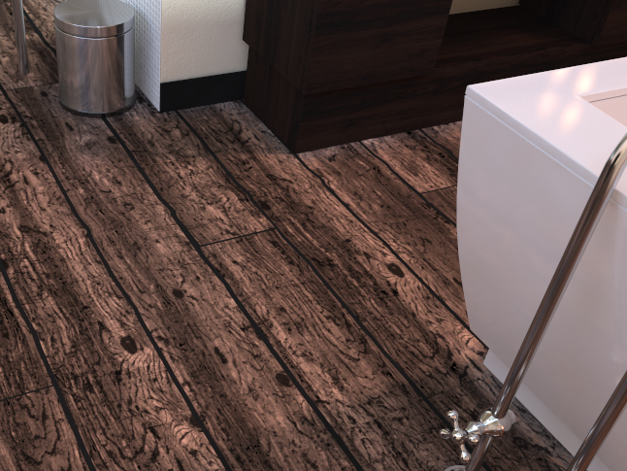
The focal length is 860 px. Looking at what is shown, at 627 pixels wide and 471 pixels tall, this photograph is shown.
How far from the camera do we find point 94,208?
2.06m

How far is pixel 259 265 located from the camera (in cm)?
196

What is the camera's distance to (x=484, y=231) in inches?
56.3

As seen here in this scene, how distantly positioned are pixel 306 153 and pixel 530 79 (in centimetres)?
110

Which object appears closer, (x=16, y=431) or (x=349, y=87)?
(x=16, y=431)

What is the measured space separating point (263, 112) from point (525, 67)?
2.65 ft

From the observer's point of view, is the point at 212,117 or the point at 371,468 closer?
the point at 371,468

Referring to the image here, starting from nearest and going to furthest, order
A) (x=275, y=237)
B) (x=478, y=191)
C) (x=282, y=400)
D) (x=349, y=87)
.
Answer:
(x=478, y=191)
(x=282, y=400)
(x=275, y=237)
(x=349, y=87)

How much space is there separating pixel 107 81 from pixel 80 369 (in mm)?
977

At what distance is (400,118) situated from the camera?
249cm

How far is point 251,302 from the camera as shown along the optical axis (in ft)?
6.10

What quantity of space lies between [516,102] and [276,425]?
0.74m

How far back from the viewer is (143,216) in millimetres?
2057

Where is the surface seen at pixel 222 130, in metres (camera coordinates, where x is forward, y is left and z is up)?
(2.43, 0.26, 0.30)

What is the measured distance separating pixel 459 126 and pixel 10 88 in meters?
1.34

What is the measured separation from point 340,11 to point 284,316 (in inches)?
30.3

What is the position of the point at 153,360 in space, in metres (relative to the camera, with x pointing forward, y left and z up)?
(1.69, 0.32, -0.25)

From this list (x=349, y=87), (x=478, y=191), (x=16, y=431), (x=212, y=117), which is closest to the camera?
(x=478, y=191)

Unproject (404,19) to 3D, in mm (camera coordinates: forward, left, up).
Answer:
(2213, -232, 553)

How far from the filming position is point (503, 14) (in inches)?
111

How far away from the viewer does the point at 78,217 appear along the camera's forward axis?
2.02m

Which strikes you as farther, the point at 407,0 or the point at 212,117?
the point at 212,117

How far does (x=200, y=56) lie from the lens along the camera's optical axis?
7.95ft
